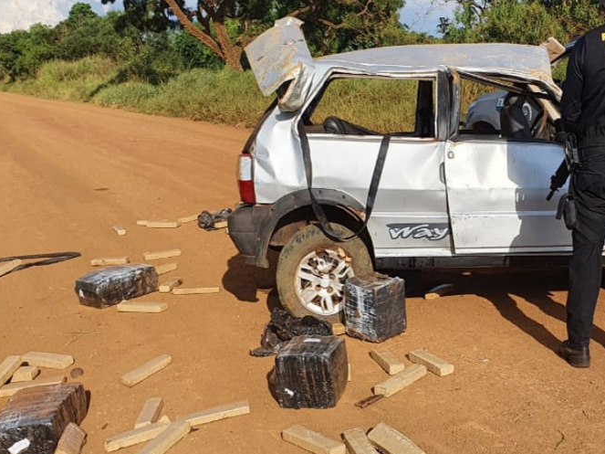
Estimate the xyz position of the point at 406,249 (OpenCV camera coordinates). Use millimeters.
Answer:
(763, 167, 5003)

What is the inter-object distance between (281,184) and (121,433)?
203 centimetres

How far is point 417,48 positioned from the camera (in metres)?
5.49

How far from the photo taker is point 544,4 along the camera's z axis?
1528 centimetres

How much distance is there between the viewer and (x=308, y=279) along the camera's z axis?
16.7ft

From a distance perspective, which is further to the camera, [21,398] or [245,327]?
[245,327]

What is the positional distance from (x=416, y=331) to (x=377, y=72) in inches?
74.5

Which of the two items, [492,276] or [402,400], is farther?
[492,276]

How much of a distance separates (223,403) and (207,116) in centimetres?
1512

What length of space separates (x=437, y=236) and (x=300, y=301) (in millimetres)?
1118

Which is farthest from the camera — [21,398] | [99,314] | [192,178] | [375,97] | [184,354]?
[375,97]

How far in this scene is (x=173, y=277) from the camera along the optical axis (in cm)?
660

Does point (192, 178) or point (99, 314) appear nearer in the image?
point (99, 314)

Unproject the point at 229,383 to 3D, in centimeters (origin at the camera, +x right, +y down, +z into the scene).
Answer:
(-46, 99, 435)

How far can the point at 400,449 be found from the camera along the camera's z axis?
3.44 m

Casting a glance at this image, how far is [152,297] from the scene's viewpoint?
6035 millimetres

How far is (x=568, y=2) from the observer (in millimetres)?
14533

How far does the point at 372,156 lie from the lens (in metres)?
4.87

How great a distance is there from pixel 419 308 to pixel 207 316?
169 centimetres

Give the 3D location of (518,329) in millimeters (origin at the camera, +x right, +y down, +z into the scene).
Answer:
(1560, 737, 4909)

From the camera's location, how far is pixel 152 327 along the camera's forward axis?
537 cm

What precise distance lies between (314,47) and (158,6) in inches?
258

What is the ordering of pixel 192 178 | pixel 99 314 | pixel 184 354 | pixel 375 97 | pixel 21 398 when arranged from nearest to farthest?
pixel 21 398, pixel 184 354, pixel 99 314, pixel 192 178, pixel 375 97
